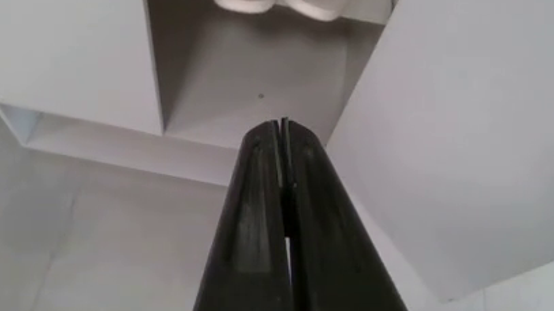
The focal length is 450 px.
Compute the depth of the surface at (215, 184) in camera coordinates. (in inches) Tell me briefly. The surface at (215, 184) is at a depth of 29.9 inches.
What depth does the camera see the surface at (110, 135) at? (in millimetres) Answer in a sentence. The surface at (110, 135) lies at roughly 768 millimetres from the camera.
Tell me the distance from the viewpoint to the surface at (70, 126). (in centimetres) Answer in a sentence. Measured from the camera, the surface at (70, 126) is 76.8 centimetres away.
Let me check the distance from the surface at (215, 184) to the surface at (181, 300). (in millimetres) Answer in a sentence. distance from the surface at (215, 184) to the surface at (181, 300) is roughly 199 millimetres
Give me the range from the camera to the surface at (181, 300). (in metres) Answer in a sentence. The surface at (181, 300) appears at a camera distance of 0.670 metres.
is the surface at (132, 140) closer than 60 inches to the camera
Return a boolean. True
